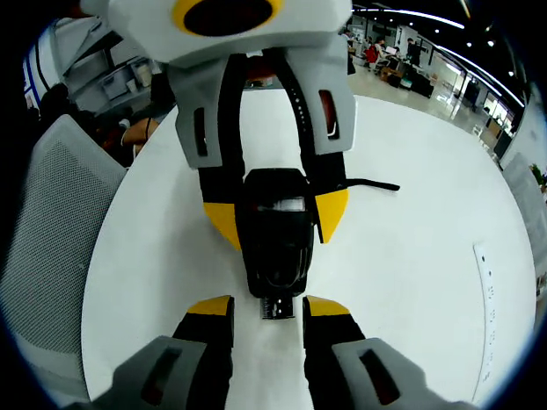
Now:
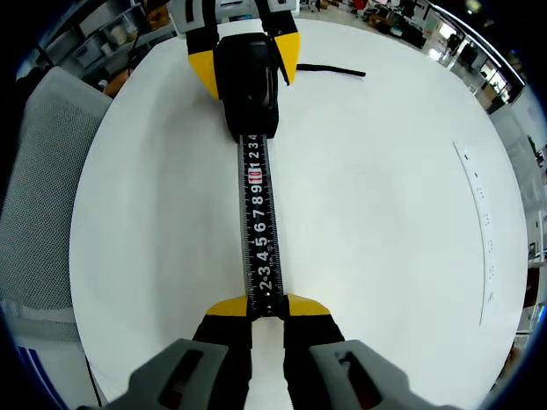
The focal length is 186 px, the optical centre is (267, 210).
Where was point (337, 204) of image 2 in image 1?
hidden
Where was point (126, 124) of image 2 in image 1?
[135, 221]
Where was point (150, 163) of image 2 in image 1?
[166, 294]
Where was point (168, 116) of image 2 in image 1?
[182, 235]
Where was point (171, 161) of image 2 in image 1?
[188, 301]
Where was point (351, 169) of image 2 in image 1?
[370, 324]
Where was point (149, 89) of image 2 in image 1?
[160, 177]
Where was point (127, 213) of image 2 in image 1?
[144, 336]
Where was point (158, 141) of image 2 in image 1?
[173, 268]
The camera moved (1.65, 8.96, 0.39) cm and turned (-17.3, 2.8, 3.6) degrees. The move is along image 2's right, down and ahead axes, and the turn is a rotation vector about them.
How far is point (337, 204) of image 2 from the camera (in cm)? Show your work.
In image 1: hidden, so can't triangulate
Depth ≈ 14.0 cm
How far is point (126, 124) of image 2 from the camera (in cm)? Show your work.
In image 1: (135, 221)
Lens distortion: too large to triangulate
Depth ≈ 18.3 cm
